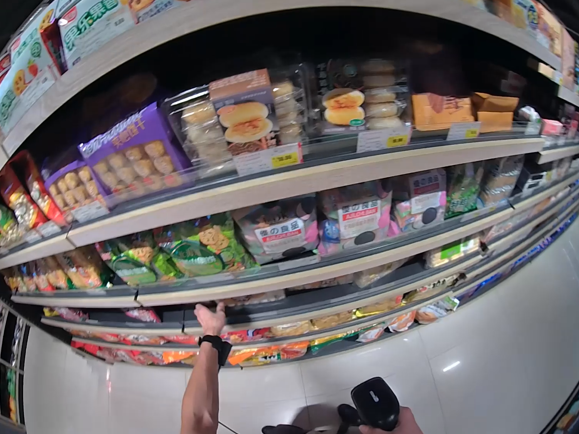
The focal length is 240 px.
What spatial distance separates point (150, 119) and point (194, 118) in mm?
62

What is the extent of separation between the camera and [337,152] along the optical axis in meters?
0.340

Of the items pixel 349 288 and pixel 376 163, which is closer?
pixel 376 163

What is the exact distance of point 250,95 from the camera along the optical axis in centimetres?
24.3

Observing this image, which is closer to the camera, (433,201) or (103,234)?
(103,234)

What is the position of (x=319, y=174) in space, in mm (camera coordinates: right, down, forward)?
(42, -61, 334)

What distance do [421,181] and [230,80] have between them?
0.427 metres

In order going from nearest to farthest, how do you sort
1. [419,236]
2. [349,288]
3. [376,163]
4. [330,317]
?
[376,163] → [419,236] → [349,288] → [330,317]

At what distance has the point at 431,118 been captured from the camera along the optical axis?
32.7cm

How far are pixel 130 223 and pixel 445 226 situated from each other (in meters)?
0.720

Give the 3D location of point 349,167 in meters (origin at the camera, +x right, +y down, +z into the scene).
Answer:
(0.088, -0.072, 0.334)

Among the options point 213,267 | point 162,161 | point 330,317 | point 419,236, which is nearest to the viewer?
point 162,161

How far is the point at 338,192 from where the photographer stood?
43.3 cm

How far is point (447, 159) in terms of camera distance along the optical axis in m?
0.340

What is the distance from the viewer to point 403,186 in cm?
47.4

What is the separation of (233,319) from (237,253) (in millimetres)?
681

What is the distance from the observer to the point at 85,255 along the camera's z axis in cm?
49.2

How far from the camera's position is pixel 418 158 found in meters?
0.336

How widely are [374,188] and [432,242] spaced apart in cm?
25.6

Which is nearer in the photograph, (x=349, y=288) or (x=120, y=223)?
(x=120, y=223)

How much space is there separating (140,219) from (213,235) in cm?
13.7

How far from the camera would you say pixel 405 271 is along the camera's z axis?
768mm

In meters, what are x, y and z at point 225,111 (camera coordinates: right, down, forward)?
(-0.076, -0.126, 0.254)
